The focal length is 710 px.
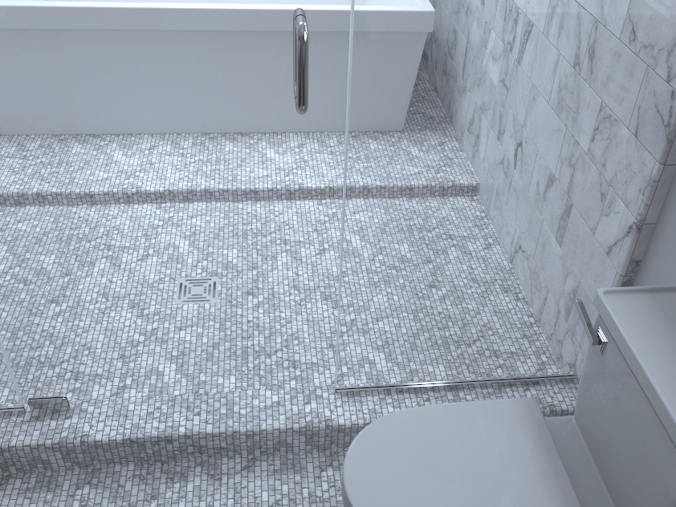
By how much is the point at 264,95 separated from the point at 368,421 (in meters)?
2.86

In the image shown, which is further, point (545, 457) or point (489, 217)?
point (489, 217)

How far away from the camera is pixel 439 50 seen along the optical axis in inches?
198

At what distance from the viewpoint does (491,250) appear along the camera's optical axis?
4.27m

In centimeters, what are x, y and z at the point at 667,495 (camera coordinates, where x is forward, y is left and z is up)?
(120, -57, -42)

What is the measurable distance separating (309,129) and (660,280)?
3.05 meters

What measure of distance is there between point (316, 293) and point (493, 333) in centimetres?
109

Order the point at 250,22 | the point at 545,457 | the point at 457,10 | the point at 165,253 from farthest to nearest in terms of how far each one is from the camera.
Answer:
the point at 457,10
the point at 250,22
the point at 165,253
the point at 545,457

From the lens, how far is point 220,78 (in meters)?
4.29

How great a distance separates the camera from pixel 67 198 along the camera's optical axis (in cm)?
388

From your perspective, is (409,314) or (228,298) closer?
(228,298)

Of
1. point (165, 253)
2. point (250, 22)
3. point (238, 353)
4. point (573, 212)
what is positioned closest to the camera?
point (238, 353)

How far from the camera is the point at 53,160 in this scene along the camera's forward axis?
4059mm

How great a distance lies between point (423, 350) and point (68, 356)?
1765 mm

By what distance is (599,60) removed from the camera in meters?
3.97

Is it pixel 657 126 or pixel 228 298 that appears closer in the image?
pixel 228 298

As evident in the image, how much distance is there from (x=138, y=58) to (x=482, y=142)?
2.13 metres

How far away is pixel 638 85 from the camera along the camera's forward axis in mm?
3876

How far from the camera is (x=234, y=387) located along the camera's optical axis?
3.35m

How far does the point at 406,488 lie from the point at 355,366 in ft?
7.34

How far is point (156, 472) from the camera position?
1.90m

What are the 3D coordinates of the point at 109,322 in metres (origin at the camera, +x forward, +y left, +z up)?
(3.41, 1.08, -0.33)

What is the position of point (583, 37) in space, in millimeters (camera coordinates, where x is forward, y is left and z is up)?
(4020, -1390, 1225)
